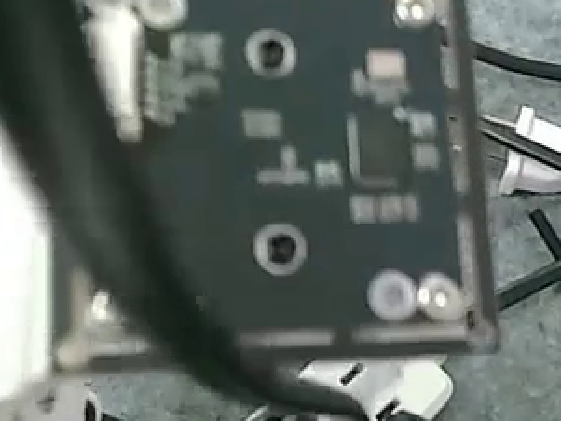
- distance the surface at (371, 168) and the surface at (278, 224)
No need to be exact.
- around 1 cm
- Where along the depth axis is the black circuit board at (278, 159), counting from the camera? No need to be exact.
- around 8 cm
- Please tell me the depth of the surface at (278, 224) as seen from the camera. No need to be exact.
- around 8 cm
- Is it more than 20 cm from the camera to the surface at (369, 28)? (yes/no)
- no
